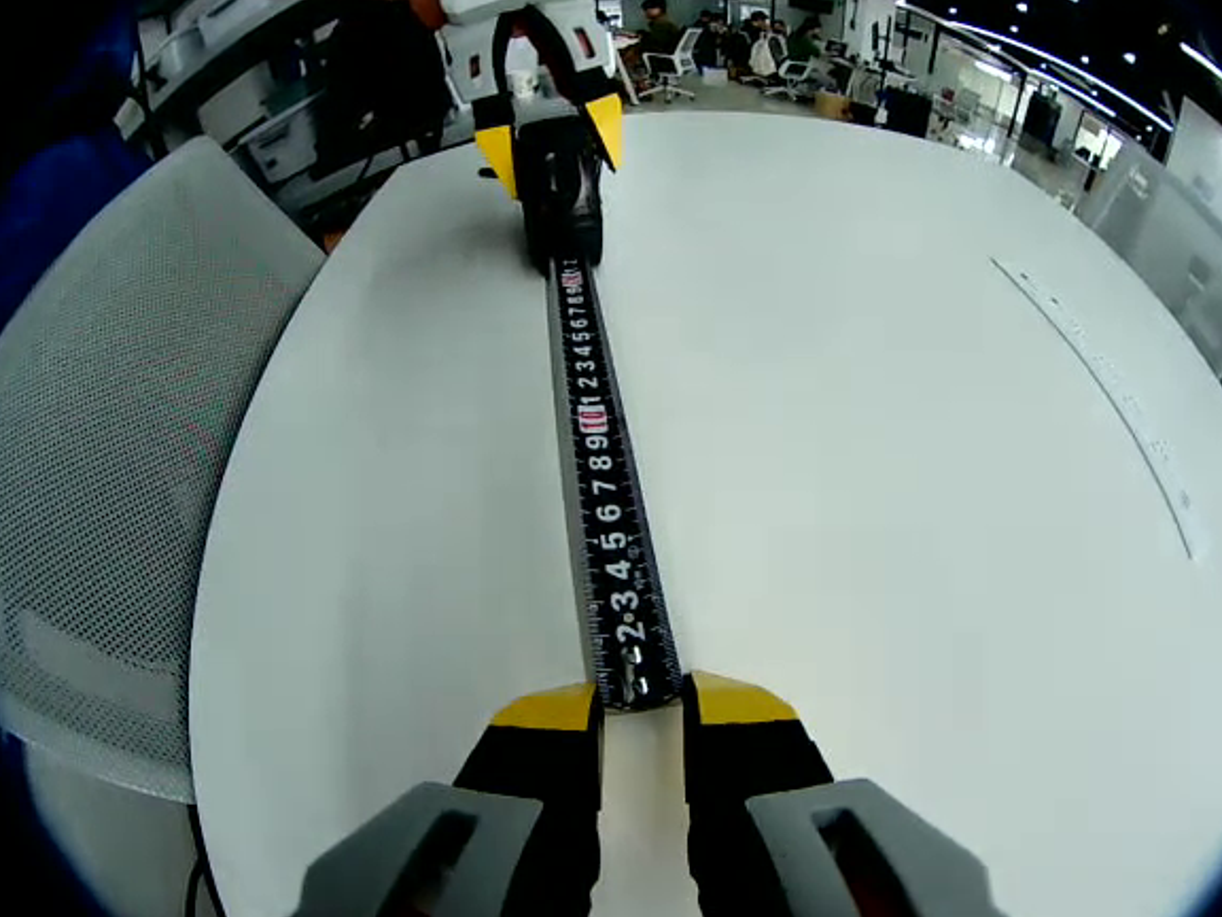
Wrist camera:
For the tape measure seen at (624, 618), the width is 1 inch.
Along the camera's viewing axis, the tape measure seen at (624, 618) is 5 inches out.
